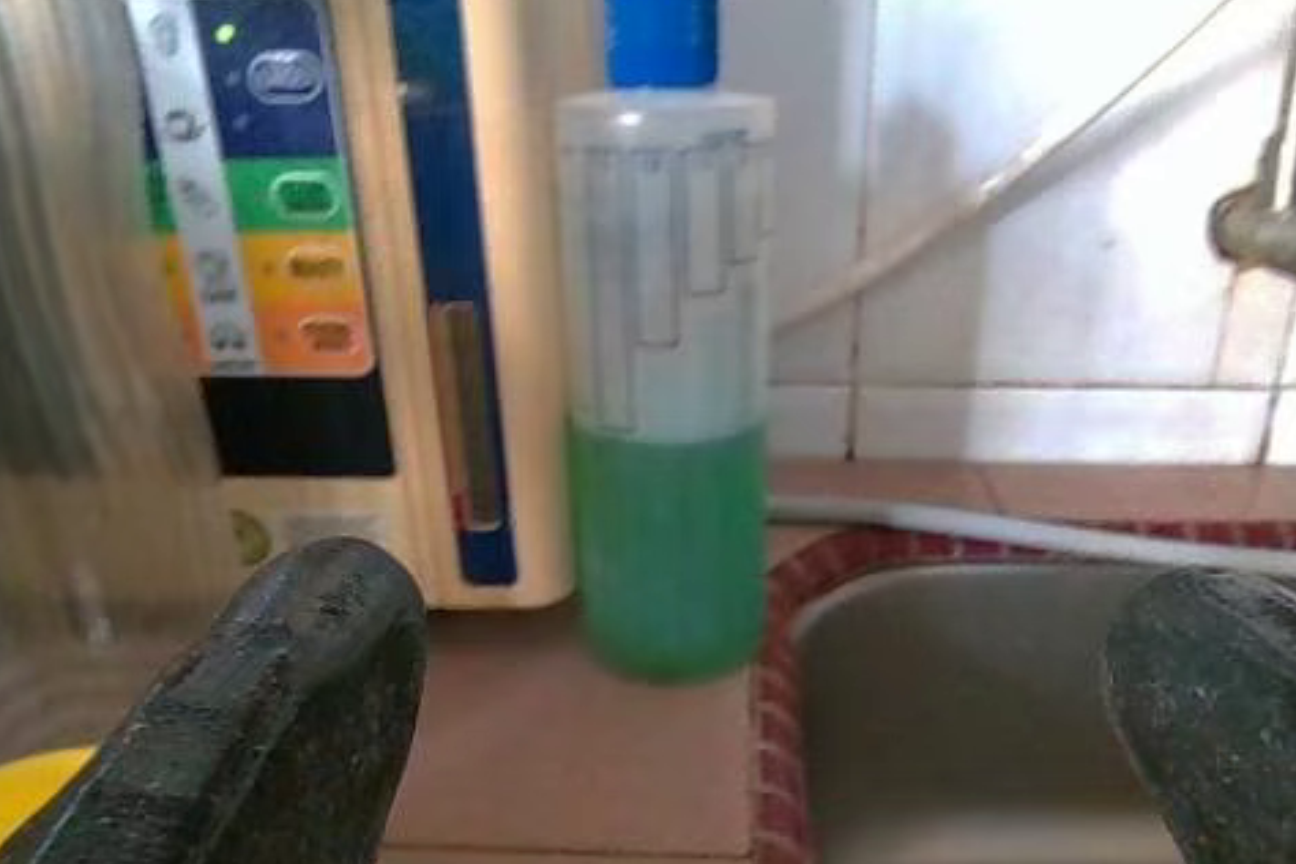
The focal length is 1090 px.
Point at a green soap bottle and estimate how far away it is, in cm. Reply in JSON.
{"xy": [665, 154], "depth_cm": 27.9}
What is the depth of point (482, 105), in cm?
28.0
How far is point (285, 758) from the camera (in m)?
0.070
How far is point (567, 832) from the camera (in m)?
0.283
